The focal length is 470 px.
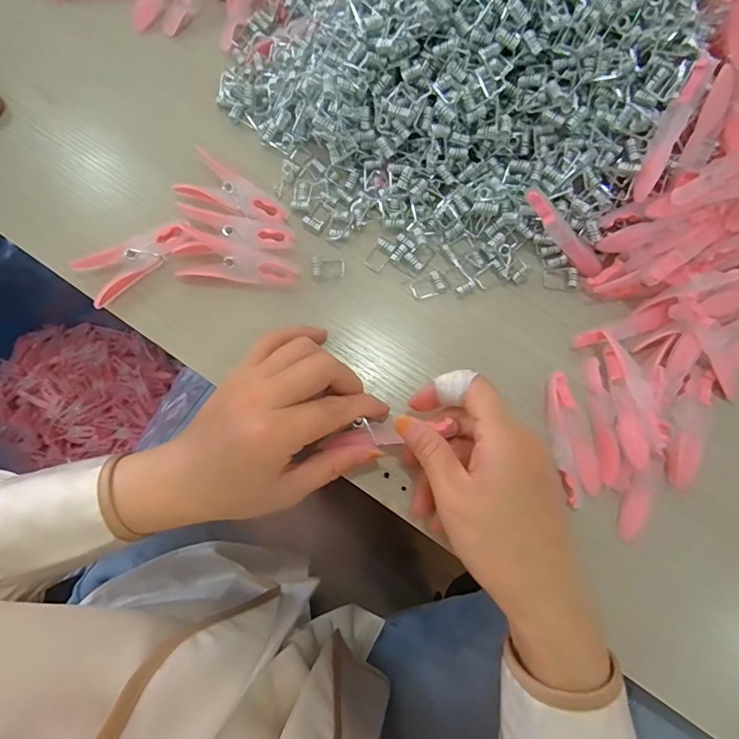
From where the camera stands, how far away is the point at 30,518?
263mm

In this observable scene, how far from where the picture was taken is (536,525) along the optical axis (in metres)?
0.22

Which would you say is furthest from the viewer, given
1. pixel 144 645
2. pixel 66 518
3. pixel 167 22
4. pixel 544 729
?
pixel 167 22

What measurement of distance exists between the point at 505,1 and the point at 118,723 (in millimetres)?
421

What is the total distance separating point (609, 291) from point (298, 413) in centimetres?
22.7

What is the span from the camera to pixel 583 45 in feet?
0.94

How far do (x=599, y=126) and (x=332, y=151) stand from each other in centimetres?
17.6

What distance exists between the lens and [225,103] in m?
0.34

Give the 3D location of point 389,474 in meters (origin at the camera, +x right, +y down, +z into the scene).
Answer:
(0.013, 0.066, 0.291)

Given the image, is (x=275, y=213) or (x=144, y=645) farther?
(x=275, y=213)

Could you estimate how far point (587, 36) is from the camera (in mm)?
283

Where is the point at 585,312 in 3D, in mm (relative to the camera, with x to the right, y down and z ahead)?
(146, -38, 315)

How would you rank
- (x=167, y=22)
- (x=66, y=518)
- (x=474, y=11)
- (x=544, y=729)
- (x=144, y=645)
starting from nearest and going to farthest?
(x=544, y=729), (x=144, y=645), (x=66, y=518), (x=474, y=11), (x=167, y=22)

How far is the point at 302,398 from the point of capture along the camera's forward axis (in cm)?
25.8

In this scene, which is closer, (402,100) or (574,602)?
(574,602)

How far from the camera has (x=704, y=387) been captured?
11.95 inches

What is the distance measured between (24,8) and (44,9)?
0.58 inches

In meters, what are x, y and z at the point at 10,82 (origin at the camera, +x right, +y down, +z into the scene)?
(-0.315, -0.252, 0.408)

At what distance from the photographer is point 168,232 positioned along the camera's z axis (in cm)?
31.3

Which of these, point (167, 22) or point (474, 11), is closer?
point (474, 11)

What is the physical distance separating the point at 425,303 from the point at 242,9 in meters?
0.27

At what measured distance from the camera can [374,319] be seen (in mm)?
317

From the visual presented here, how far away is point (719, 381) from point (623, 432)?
82 mm
